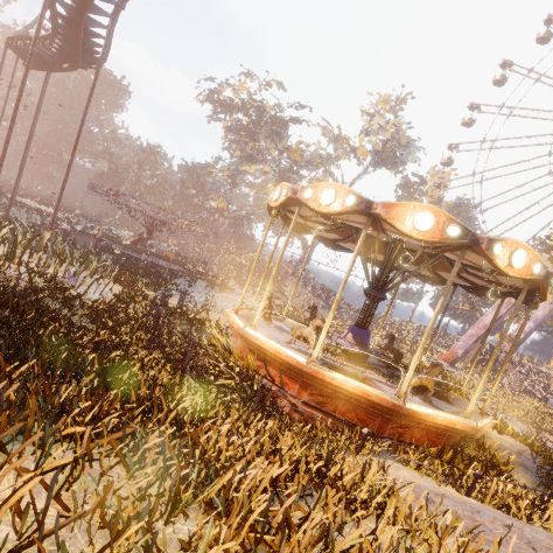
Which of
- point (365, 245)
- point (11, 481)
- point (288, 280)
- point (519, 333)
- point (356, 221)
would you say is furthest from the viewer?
point (288, 280)

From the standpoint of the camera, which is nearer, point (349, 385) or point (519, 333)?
point (349, 385)

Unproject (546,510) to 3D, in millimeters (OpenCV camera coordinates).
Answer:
(4874, 4258, 6716)

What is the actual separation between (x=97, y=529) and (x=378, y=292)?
33.1 ft

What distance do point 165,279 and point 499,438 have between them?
57.5 feet

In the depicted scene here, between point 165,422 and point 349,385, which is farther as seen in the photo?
point 349,385

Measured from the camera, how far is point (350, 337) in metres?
11.1

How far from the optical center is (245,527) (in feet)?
6.86

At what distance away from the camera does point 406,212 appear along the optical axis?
762 centimetres

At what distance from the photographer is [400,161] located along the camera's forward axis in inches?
2475

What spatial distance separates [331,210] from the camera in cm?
828

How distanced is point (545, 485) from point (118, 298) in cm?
1403

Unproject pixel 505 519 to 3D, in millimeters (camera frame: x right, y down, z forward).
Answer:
(3324, 3554, 5345)

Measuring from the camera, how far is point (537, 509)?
6750 mm

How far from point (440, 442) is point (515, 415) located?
20.6 metres

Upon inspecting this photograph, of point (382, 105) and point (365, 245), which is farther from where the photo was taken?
point (382, 105)

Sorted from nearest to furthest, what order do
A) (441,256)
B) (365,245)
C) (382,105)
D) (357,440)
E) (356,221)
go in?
(357,440), (356,221), (441,256), (365,245), (382,105)

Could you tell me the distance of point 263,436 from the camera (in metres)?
3.99

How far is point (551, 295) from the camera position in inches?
361

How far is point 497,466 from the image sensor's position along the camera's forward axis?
8.62 meters

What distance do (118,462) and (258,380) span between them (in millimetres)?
6479

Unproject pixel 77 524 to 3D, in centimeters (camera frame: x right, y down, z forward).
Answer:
(-114, 142, 194)

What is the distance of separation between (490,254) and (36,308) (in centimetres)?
914
